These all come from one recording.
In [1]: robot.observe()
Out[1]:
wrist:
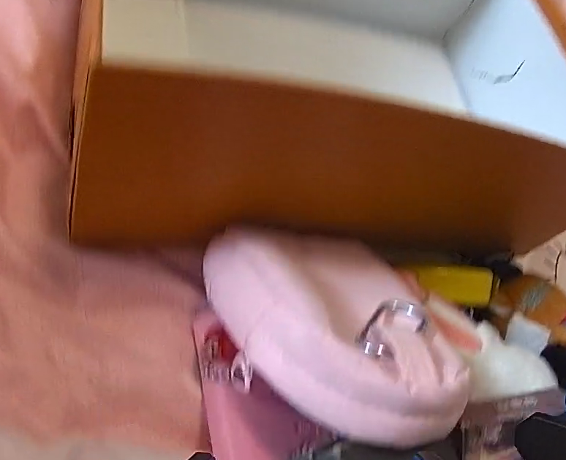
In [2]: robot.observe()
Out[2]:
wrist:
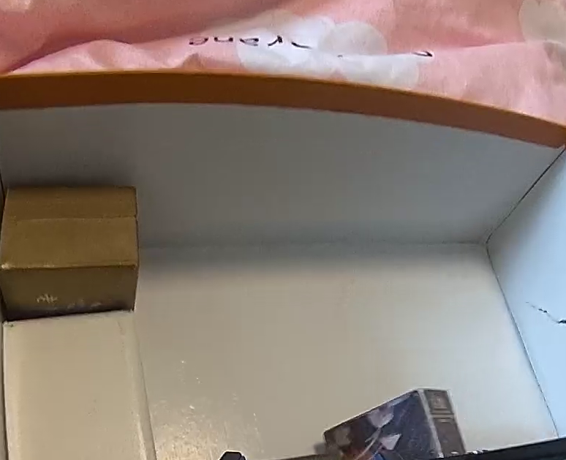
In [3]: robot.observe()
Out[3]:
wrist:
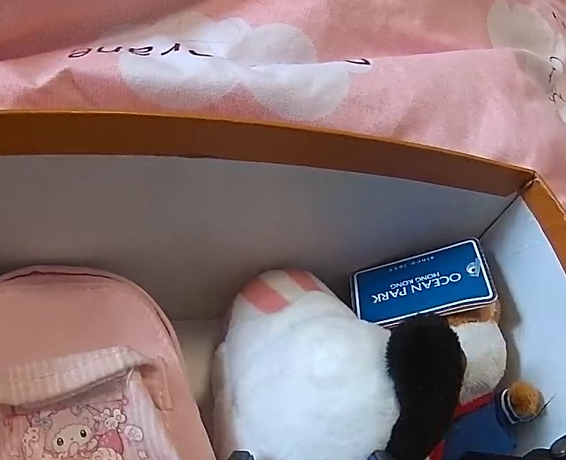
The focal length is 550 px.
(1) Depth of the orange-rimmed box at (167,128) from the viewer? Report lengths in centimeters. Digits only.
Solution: 15.5
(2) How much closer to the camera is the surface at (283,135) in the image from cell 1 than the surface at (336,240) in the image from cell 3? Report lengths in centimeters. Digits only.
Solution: 3.6
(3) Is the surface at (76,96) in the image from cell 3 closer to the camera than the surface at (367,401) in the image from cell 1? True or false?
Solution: false
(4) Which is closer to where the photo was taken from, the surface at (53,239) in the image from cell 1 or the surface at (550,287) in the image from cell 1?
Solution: surface at (53,239) in the image from cell 1
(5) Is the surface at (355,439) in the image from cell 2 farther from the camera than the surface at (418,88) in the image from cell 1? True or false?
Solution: false
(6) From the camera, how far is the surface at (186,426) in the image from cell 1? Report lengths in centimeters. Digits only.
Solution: 19.6
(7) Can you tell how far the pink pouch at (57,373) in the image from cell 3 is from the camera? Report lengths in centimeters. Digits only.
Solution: 14.8
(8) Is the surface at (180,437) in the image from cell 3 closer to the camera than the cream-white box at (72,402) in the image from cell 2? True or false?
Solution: true
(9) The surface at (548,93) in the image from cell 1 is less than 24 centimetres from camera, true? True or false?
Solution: false
